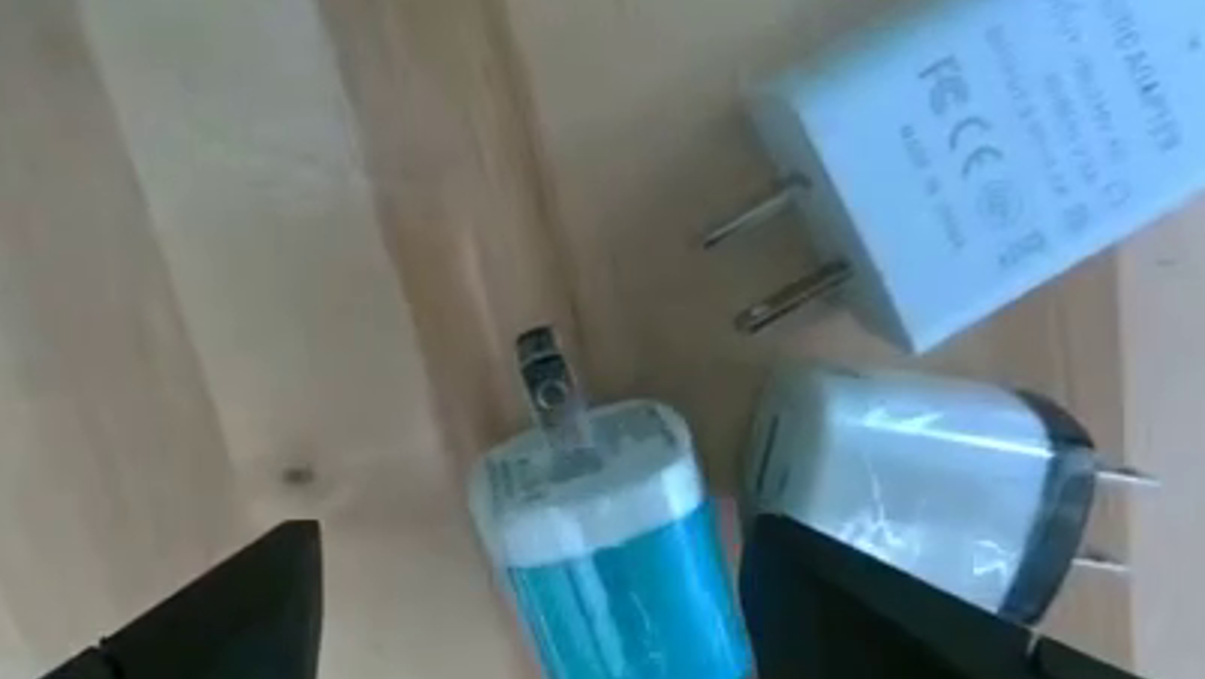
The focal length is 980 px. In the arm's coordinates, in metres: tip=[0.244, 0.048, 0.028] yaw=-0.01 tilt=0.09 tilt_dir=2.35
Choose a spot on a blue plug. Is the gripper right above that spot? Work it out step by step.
Blue plug: pixel (617, 560)
Going straight down, the gripper lands at: (554, 533)
Offset right in the picture ~ 0.007 m
Offset up in the picture ~ -0.004 m
Picture right, in the arm's axes = (cos(yaw), sin(yaw)) = (cos(-0.01), sin(-0.01)) = (1.000, -0.010)
Picture up, in the arm's axes = (-sin(yaw), cos(yaw)) = (0.010, 1.000)
Move = offset right * picture right + offset up * picture up = 0.007 * (1.000, -0.010) + (-0.004) * (0.010, 1.000) = (0.007, -0.004) m
Target = tip + move = (0.244, 0.048) + (0.007, -0.004) = (0.251, 0.044) m
Length of the move = sqrt(0.007**2 + (-0.004)**2) = 0.008 m
Lined up (within 0.02 m)? 0.008 < 0.02, so yes
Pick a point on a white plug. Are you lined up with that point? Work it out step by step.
White plug: pixel (1002, 106)
Going straight down, the gripper lands at: (554, 533)
Offset right in the picture ~ 0.049 m
Offset up in the picture ~ 0.049 m
Picture right, in the arm's axes = (cos(yaw), sin(yaw)) = (cos(-0.01), sin(-0.01)) = (1.000, -0.010)
Picture up, in the arm's axes = (-sin(yaw), cos(yaw)) = (0.010, 1.000)
Move = offset right * picture right + offset up * picture up = 0.049 * (1.000, -0.010) + 0.049 * (0.010, 1.000) = (0.049, 0.049) m
Target = tip + move = (0.244, 0.048) + (0.049, 0.049) = (0.293, 0.097) m
Length of the move = sqrt(0.049**2 + 0.049**2) = 0.069 m
Lined up (within 0.02 m)? 0.069 >= 0.02, so no
